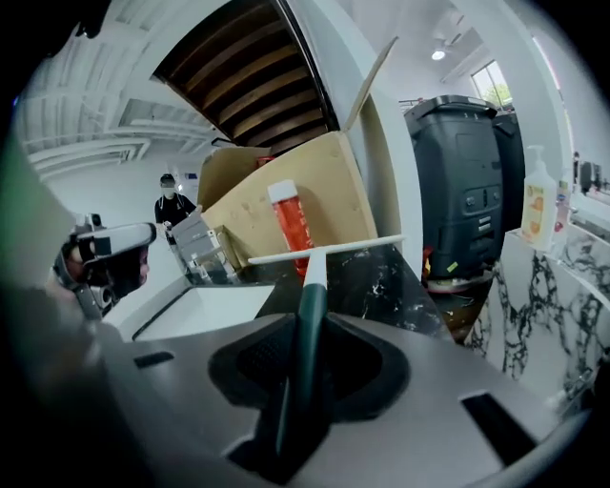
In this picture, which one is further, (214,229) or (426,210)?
(426,210)

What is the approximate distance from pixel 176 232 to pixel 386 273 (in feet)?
4.25

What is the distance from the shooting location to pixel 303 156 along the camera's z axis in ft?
0.90

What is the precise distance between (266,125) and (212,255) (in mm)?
1998

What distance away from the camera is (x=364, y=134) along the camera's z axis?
1.967 feet

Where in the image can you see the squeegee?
(324,251)

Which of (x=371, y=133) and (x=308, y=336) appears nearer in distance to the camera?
(x=308, y=336)

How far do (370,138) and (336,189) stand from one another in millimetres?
477

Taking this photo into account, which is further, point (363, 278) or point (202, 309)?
point (202, 309)

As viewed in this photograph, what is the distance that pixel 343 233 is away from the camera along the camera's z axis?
0.36m

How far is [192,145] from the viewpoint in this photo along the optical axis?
1876mm

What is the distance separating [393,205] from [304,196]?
0.42 m

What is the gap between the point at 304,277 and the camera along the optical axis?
0.32m

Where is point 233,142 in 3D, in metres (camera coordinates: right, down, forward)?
(-1.019, -1.344, 1.573)

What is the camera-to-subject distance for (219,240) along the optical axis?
0.41 m

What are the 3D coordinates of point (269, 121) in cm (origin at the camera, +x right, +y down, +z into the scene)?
(-51.3, -153.8, 147.4)

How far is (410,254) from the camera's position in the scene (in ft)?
1.78

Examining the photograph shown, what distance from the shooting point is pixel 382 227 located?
0.76m
